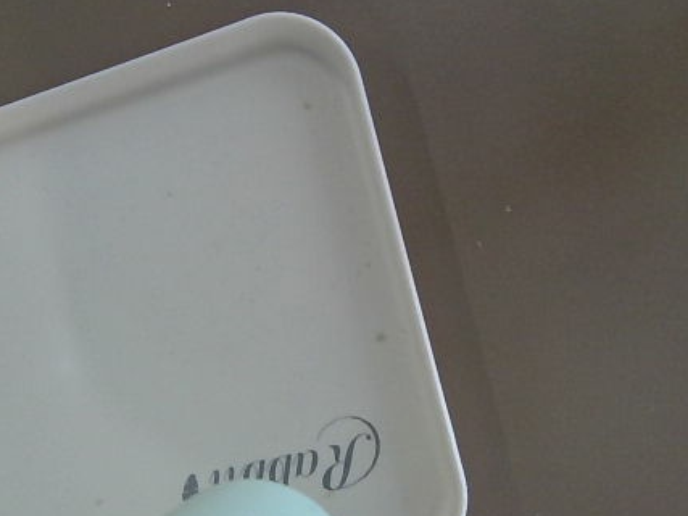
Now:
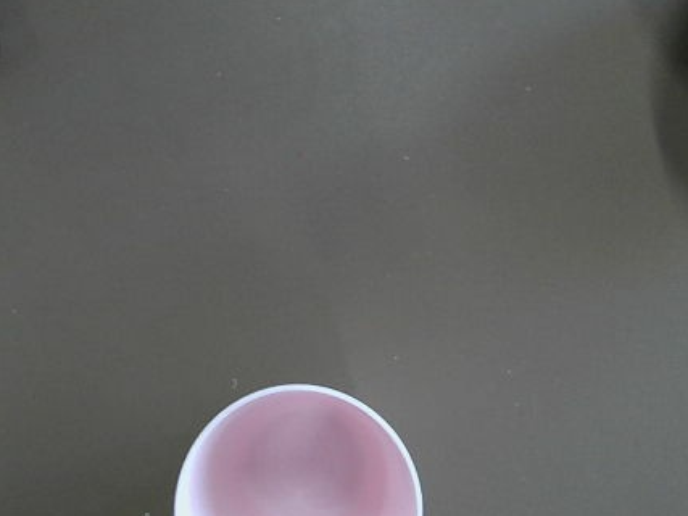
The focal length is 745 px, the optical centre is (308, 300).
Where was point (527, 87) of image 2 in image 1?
out of view
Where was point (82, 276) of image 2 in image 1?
out of view
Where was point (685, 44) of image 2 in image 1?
out of view
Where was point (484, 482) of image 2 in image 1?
out of view
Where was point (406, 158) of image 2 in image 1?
out of view
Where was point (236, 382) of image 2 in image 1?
out of view
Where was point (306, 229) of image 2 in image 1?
out of view
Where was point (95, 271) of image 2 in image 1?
out of view
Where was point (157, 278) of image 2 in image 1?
out of view
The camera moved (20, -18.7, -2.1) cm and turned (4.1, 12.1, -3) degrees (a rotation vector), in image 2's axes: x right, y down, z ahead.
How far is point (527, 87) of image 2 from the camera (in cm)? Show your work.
Match in image 1: out of view, so can't triangulate
Depth ≈ 31.6 cm
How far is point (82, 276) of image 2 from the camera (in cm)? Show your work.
Match in image 1: out of view, so can't triangulate
Depth ≈ 31.6 cm
